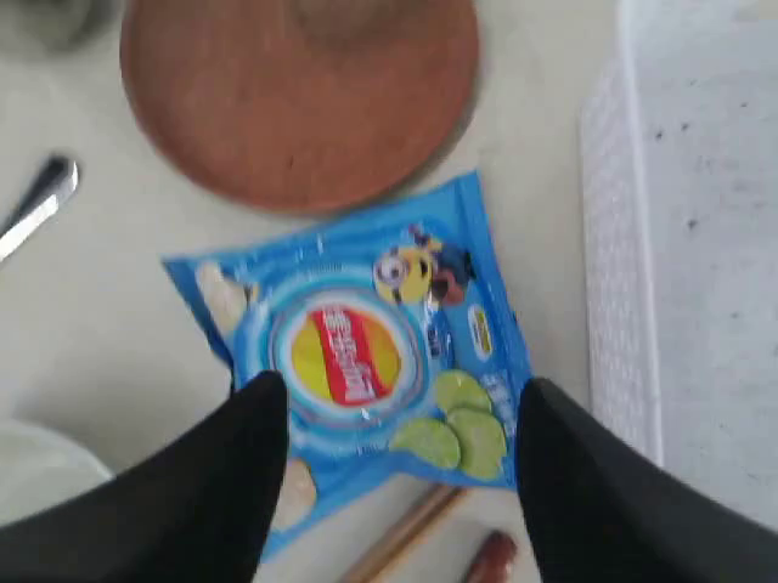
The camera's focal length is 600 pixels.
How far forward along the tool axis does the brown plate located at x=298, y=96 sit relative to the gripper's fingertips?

Around 17.8 cm.

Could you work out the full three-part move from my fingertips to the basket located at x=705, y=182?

13.4 cm to the right, 1.8 cm up and 14.8 cm forward.

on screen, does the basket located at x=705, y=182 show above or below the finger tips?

Above.

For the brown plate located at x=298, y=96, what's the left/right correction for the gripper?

4.0 cm to the left.

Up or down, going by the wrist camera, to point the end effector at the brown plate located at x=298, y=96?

Up.

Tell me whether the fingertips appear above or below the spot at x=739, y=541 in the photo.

Above.

